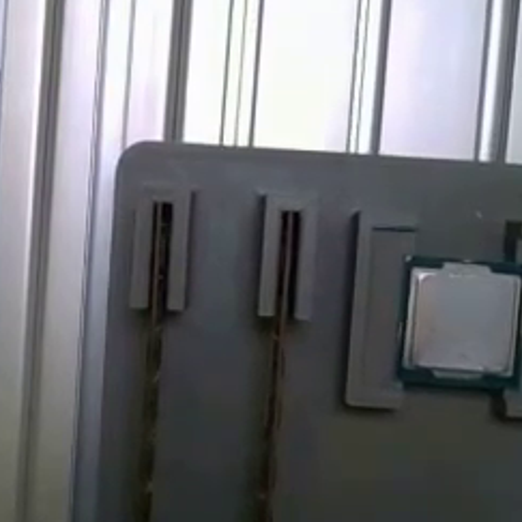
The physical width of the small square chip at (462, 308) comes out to 0.034 meters.
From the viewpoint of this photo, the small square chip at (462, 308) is 0.244 meters away.
